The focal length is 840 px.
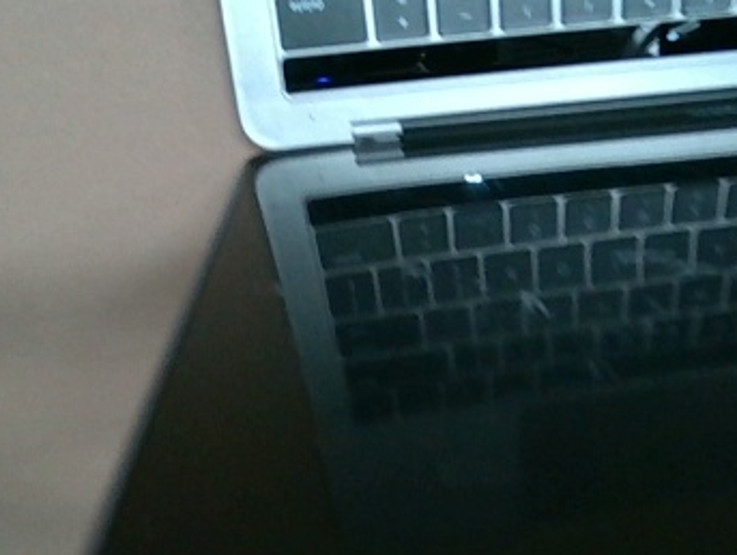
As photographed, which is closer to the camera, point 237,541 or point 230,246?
point 237,541

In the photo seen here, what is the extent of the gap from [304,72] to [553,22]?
78mm

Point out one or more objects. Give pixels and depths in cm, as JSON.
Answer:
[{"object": "lid", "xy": [658, 386], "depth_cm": 12.1}]

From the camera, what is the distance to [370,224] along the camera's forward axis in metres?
0.21

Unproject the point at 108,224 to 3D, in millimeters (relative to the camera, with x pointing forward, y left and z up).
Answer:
(277, 83, 16)

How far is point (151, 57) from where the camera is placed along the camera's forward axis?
264 mm

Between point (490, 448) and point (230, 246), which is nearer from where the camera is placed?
point (490, 448)

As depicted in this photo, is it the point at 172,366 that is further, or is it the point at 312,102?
the point at 312,102

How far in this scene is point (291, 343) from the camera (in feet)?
0.48

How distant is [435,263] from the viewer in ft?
0.59

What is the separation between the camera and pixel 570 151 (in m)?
0.25

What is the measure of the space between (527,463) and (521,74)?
0.599 ft

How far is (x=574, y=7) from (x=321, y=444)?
0.630 ft

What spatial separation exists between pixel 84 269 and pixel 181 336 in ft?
0.47

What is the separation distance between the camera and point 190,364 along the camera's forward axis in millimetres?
140

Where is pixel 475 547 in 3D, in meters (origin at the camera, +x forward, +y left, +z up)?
(0.090, -0.012, -0.030)

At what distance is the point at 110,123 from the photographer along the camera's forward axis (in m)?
0.27

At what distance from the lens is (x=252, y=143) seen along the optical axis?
271mm
